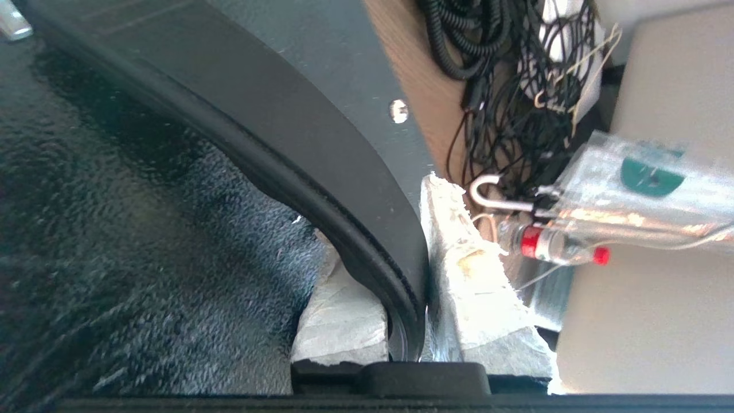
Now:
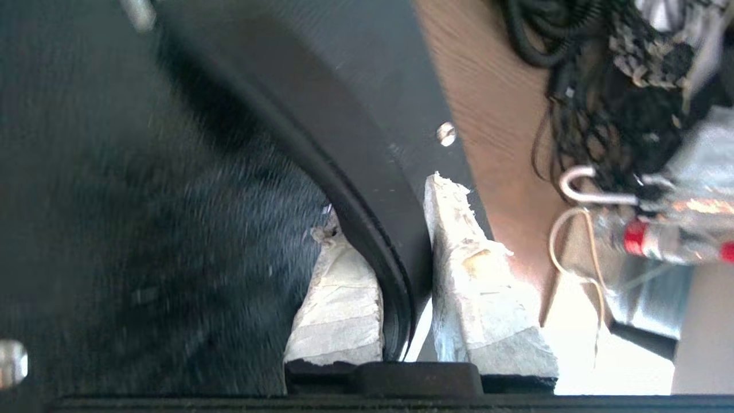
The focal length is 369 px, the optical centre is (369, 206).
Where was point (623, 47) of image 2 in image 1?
[527, 72]
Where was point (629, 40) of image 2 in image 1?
[532, 66]
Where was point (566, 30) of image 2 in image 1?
[481, 48]
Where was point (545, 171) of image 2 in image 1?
[458, 177]
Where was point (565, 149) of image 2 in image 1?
[475, 158]
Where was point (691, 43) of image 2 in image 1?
[580, 76]
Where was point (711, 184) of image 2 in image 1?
[589, 196]
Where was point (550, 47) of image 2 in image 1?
[467, 62]
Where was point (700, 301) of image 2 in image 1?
[577, 298]
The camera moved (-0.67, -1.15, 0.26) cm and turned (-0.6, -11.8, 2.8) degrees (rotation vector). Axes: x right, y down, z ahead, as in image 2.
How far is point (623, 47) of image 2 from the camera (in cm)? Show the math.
In image 1: (527, 72)
Lens distortion: small
Without the rotation = (527, 72) rotated by (0.6, 11.8, -2.8) degrees = (620, 41)
Shift in y = 41 - 47 = -6 px, too small to triangulate
Depth ≈ 61.0 cm
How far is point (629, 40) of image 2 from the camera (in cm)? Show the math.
In image 1: (532, 66)
Lens distortion: small
Without the rotation = (532, 66) rotated by (0.6, 11.8, -2.8) degrees = (626, 33)
Shift in y = 33 - 40 = -7 px, too small to triangulate
Depth ≈ 60.0 cm
